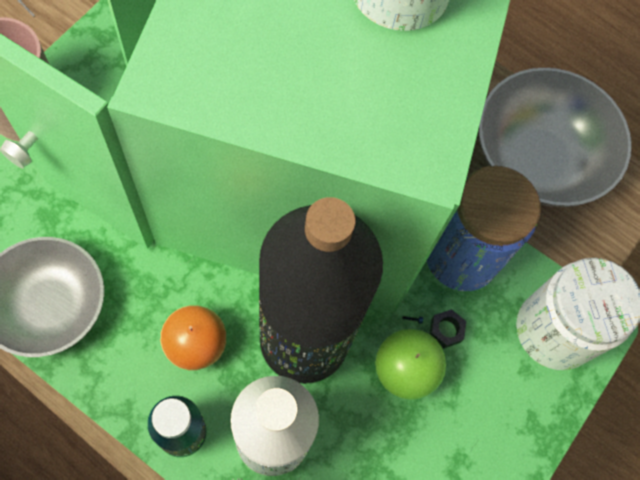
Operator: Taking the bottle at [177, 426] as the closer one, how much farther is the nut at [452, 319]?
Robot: The nut at [452, 319] is 137 mm farther back.
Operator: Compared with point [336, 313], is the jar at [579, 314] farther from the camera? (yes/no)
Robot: Yes
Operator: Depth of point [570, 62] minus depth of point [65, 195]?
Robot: Roughly 863 mm farther from the camera.
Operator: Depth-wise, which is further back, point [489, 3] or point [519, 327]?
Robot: That would be point [519, 327].
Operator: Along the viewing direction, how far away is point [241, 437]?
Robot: It's 610 mm away.
